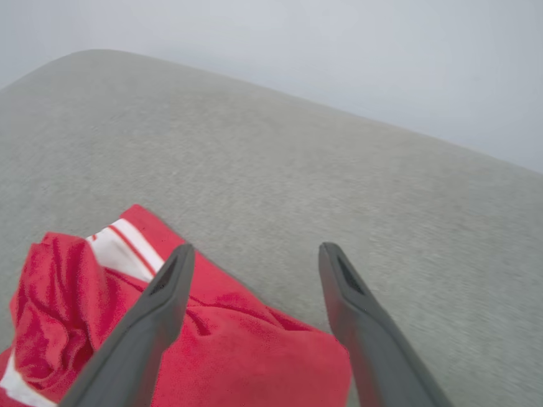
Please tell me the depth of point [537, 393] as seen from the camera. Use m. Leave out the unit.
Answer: 0.177
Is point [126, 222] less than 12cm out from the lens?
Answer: No
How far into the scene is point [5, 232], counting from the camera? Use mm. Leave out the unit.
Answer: 246
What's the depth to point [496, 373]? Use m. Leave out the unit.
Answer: 0.183
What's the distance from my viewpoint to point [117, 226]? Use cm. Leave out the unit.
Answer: 24.0
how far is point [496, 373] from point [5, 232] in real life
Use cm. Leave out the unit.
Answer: 37.5
